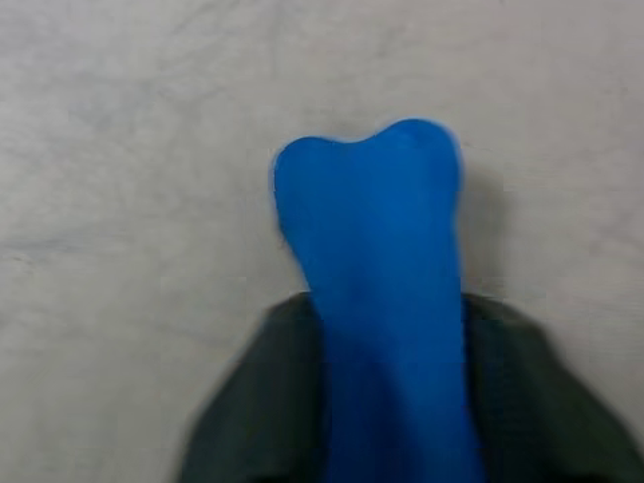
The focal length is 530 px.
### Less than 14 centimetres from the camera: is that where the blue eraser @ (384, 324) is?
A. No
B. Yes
B

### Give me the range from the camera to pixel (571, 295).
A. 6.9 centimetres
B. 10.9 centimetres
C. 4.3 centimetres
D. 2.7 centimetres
B

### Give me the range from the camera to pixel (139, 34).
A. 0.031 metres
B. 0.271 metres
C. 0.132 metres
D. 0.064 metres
C

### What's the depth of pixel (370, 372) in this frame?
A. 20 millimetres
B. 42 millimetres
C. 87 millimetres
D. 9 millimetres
C

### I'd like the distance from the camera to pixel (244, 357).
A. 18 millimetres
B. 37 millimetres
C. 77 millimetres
C

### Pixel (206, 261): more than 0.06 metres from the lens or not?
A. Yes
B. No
A

